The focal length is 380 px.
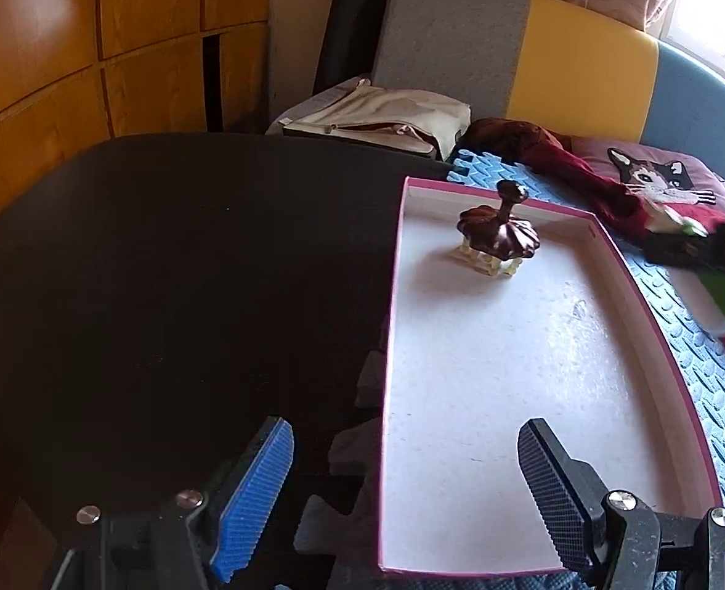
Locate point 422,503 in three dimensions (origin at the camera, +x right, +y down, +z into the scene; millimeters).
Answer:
(26, 94, 151)

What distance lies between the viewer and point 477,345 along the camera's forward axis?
221 mm

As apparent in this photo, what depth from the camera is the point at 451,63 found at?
83.9 centimetres

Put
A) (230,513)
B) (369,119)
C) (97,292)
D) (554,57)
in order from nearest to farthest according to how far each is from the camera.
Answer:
(230,513) < (97,292) < (369,119) < (554,57)

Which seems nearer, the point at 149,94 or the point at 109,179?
the point at 109,179

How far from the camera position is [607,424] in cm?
18.0

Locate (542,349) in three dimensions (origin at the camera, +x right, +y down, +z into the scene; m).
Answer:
(0.115, 0.034, 0.221)

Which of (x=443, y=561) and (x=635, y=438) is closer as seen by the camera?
(x=443, y=561)

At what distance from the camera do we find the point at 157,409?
198 millimetres

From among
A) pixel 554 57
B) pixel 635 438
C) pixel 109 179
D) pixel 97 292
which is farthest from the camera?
pixel 554 57

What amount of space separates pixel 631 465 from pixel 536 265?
6.92 inches

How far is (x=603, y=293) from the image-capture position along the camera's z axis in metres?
0.267

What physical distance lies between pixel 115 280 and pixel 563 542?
35.3cm

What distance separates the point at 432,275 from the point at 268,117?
1356 mm

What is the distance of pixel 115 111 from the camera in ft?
2.228

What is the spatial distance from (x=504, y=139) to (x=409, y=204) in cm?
45.1

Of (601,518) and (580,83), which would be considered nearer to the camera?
(601,518)

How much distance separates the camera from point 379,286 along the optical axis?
28.2 centimetres

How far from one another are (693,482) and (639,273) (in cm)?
23.2

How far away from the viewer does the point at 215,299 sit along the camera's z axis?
26.8 cm

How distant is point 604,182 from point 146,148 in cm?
68.6

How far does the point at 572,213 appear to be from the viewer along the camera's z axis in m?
0.313

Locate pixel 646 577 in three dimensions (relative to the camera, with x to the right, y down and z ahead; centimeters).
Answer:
(4.8, 4.9, 3.7)
